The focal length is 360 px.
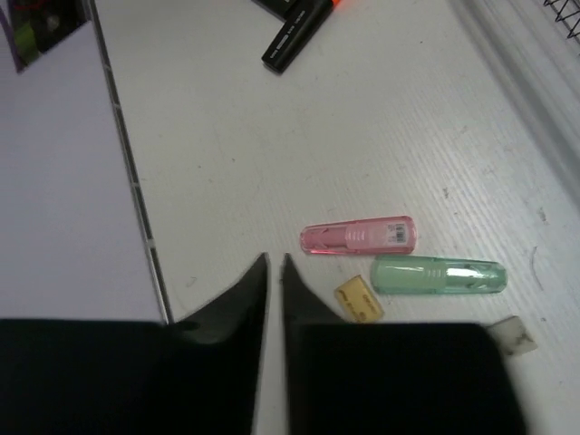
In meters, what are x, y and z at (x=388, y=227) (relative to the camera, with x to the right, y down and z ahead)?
(0.069, 0.004, 0.251)

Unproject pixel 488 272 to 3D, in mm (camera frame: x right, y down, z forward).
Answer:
(128, 32, 229)

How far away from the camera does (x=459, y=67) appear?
10.38 inches

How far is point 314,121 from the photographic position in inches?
11.66

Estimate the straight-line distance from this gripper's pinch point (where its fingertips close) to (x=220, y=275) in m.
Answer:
0.165

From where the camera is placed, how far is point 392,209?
26.5cm

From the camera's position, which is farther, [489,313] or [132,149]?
[132,149]

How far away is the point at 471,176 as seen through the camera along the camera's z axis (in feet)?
0.818

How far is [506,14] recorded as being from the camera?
0.848 feet

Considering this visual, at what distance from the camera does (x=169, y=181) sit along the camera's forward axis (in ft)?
1.103

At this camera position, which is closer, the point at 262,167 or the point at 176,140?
the point at 262,167

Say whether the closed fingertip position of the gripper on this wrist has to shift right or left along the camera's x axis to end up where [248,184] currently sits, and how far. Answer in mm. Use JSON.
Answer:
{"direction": "left", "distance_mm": 30}

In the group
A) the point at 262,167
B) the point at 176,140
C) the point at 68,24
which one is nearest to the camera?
the point at 262,167

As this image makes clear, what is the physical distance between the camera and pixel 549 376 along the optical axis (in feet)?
0.711

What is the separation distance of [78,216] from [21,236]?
8.6 cm

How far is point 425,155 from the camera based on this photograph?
0.262 m

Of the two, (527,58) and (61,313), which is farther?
(61,313)

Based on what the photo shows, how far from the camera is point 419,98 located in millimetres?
270

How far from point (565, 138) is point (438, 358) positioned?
273mm

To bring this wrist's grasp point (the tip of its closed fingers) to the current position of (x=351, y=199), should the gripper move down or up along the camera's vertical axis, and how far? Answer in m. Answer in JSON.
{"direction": "up", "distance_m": 0.034}

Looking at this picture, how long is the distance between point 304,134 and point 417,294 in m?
0.154

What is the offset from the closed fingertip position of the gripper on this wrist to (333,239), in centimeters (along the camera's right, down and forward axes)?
(3.9, -0.4, 11.6)

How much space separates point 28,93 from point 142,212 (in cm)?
24.2

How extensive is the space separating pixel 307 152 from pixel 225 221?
92 mm

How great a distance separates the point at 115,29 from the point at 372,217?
1.175 ft

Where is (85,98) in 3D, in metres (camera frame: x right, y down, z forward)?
(-0.227, -0.139, 0.391)

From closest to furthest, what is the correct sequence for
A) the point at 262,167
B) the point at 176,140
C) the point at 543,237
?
1. the point at 543,237
2. the point at 262,167
3. the point at 176,140
